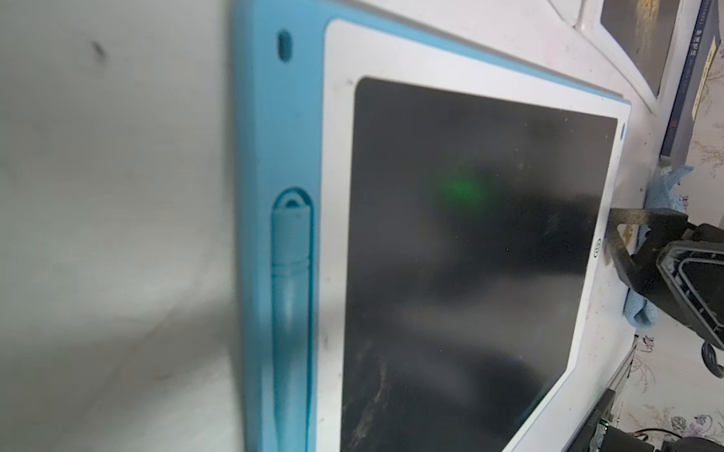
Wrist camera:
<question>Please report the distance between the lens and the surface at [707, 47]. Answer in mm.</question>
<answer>471 millimetres.</answer>
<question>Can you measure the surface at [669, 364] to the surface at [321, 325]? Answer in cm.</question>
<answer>81.7 centimetres.</answer>
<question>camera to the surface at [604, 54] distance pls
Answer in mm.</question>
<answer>206 millimetres.</answer>
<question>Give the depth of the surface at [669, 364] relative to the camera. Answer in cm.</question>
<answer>66.9 centimetres.</answer>
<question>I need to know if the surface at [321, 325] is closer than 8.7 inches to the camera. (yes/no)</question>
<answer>Yes.</answer>
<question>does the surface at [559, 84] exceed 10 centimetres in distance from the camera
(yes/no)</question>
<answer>Yes.</answer>
